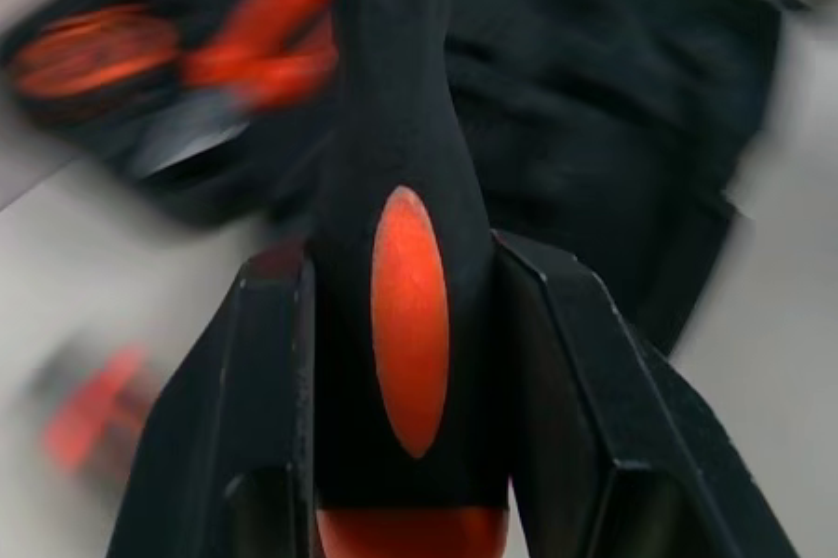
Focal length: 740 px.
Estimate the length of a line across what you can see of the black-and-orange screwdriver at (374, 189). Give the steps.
True size ≈ 1.9 cm
Opposite edges: (318, 191), (478, 186)
Size in the image = sqrt((478 - 318)^2 + (191 - 186)^2) = 160 px
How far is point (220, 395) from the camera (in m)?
0.06
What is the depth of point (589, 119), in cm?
28.3
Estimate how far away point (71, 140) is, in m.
0.28
